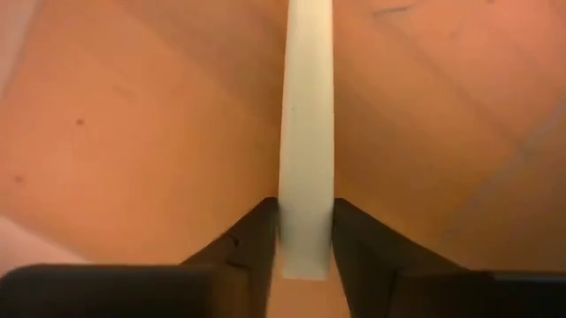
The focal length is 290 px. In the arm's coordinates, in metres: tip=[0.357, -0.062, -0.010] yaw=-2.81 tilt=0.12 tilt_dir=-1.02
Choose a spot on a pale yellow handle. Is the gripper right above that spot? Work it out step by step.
Pale yellow handle: pixel (307, 132)
Going straight down, the gripper lands at: (308, 209)
Gap right in the image ≈ -0.001 m
Gap up in the image ≈ 0.030 m
Image right, in the arm's axes = (cos(yaw), sin(yaw)) = (cos(-2.81), sin(-2.81)) = (-0.946, -0.326)
Image up, in the arm's axes = (-sin(yaw), cos(yaw)) = (0.326, -0.946)
Move = gap right × image right + gap up × image up = -0.001 × (-0.946, -0.326) + 0.030 × (0.326, -0.946) = (0.011, -0.028) m
Goal = tip + move = (0.357, -0.062) + (0.011, -0.028) = (0.368, -0.090) m
Distance to move = √(0.011² + (-0.028)²) = 0.030 m
Lined up (within 0.02 m)? 0.030 ≥ 0.02, so no
